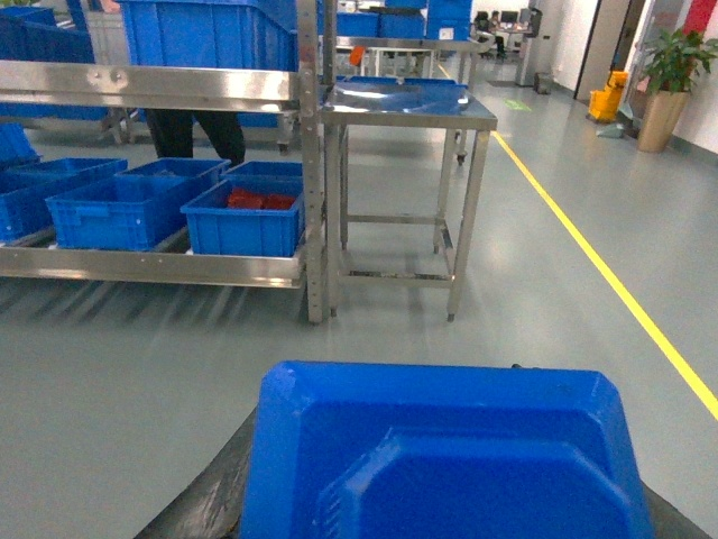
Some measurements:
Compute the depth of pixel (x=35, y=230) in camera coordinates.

It's about 1596 mm away.

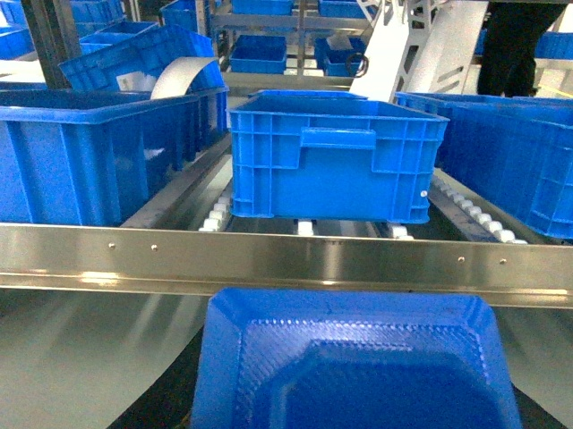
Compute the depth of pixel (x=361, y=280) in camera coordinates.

It's about 498 mm away.

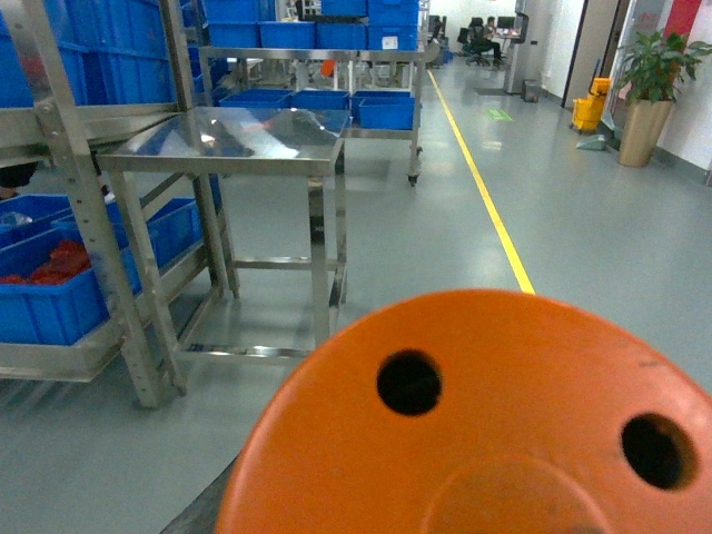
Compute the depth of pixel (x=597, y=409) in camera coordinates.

It's about 69 mm away.

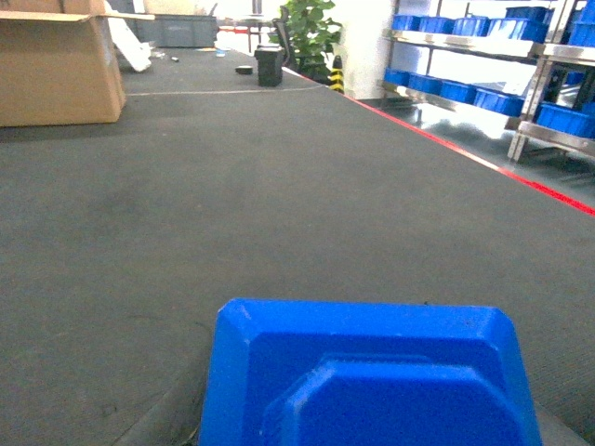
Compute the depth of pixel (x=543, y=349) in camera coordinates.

It's about 372 mm away.

